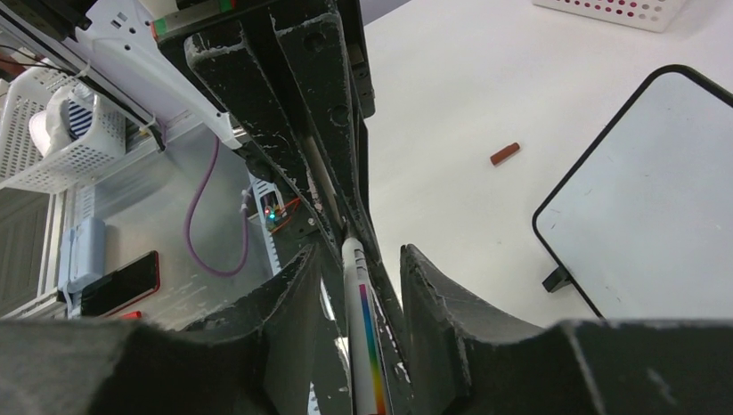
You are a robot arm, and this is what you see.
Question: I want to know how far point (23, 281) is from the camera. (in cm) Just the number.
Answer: 74.7

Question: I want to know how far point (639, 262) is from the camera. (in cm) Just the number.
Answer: 33.7

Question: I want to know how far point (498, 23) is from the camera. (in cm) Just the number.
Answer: 62.2

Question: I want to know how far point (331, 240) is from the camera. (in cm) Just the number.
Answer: 19.1

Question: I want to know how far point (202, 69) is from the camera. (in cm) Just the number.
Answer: 12.6

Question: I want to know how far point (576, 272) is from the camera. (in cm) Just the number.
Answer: 39.8

